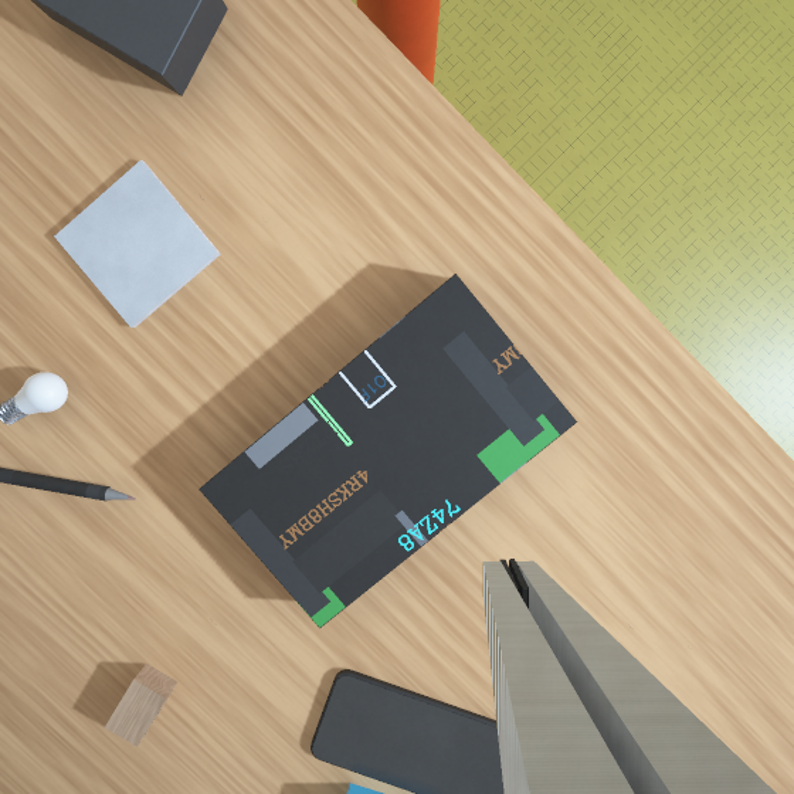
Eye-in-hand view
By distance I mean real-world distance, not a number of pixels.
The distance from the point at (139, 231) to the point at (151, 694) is 0.34 m.
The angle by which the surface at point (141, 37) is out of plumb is 90 deg.
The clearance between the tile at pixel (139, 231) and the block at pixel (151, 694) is 0.26 m.
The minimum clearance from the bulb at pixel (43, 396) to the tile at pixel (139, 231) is 0.06 m.
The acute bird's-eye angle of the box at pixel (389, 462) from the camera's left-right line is 40 deg.
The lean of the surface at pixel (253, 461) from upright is 90 deg.
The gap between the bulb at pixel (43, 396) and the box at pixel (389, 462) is 0.12 m.
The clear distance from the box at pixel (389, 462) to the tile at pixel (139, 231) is 0.12 m.
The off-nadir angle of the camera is 6 deg.
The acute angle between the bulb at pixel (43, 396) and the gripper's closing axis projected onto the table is 28 deg.
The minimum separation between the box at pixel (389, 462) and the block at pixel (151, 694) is 0.13 m.
